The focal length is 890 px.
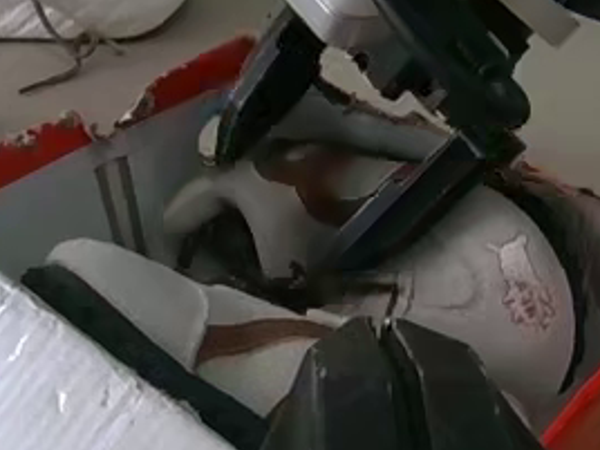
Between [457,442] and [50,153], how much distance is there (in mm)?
213

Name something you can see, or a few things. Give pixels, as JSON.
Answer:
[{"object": "small white lace-up shoes", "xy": [352, 294]}]

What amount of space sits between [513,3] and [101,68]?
0.275m

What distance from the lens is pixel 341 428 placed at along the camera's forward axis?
6.9cm

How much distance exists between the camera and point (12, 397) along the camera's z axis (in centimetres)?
17.8

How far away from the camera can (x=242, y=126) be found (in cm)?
26.8

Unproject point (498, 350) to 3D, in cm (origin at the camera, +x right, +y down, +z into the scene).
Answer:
(5.1, 3.3, 22.8)

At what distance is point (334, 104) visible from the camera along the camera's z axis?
10.88 inches

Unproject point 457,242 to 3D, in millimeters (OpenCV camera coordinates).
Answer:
(43, 5, 241)

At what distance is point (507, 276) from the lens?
23.2cm

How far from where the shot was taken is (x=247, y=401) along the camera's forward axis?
7.78 inches

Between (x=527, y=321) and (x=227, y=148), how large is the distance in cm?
10.4

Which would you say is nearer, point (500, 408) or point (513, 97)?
point (500, 408)

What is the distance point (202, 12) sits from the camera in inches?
20.01

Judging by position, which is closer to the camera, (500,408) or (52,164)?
(500,408)

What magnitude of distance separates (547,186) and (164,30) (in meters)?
0.297

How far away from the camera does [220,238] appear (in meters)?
0.285

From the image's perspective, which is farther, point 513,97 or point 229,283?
point 229,283
